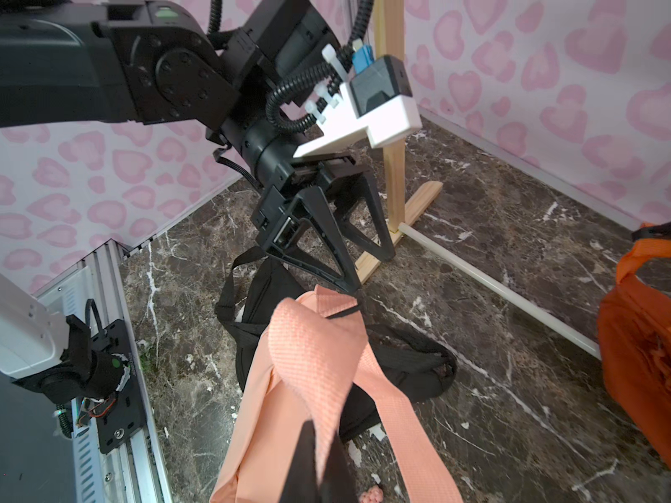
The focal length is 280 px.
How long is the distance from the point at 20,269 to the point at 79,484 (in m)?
0.433

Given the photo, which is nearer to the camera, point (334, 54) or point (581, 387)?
point (334, 54)

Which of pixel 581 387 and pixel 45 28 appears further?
pixel 581 387

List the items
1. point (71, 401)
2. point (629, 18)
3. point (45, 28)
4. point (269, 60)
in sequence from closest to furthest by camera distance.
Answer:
point (45, 28), point (269, 60), point (629, 18), point (71, 401)

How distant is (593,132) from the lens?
430 millimetres

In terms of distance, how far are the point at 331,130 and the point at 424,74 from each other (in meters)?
0.520

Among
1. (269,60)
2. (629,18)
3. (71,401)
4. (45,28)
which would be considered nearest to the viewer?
(45,28)

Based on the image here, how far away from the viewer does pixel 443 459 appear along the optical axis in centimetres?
33.4

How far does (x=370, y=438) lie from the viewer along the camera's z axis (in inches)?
13.96

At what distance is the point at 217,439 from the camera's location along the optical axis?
0.383 m

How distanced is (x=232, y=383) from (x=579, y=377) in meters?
0.450

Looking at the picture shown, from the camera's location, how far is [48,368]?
324 mm

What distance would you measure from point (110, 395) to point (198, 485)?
7.87 inches

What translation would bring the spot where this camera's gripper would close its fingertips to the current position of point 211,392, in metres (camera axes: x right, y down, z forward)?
(-0.189, 0.148, 0.321)

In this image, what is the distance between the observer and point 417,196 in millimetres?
507

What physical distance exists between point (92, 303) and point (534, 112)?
2.675 ft

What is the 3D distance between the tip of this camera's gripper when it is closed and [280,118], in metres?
0.200

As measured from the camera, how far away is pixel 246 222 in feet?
1.858

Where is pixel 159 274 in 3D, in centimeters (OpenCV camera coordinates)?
(-35.7, 4.3, 54.4)

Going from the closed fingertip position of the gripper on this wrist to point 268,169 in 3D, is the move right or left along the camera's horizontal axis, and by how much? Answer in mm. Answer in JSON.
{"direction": "left", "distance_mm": 55}

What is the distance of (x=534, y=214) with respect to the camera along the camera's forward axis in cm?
46.3

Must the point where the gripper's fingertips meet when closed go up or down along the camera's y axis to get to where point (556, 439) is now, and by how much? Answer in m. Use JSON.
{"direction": "down", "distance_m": 0.142}

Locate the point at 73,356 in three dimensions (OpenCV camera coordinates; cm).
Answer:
(-34.9, 13.0, 34.8)

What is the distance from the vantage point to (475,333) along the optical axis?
1.290 ft

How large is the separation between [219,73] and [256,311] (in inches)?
13.28

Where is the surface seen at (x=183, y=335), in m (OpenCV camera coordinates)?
(-0.265, 0.136, 0.470)

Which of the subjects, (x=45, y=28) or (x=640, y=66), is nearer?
(x=45, y=28)
